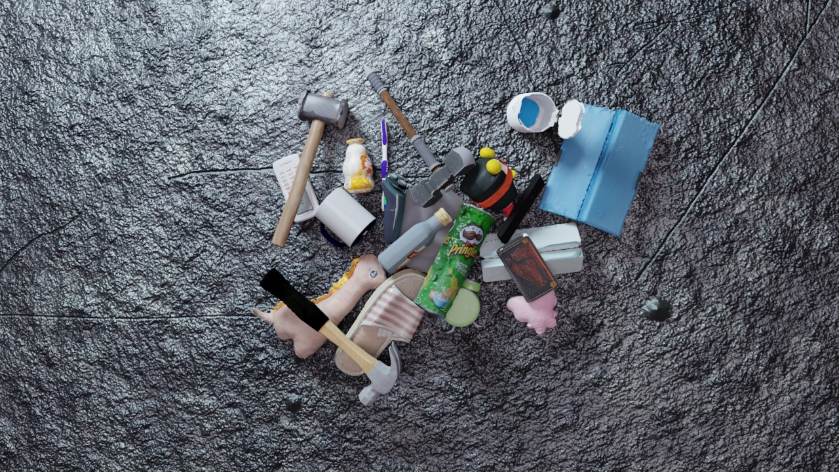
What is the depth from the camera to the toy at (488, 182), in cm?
117.5
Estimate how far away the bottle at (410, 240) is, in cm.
118.8
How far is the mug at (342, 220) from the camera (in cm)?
122.2
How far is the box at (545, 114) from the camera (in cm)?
113.1
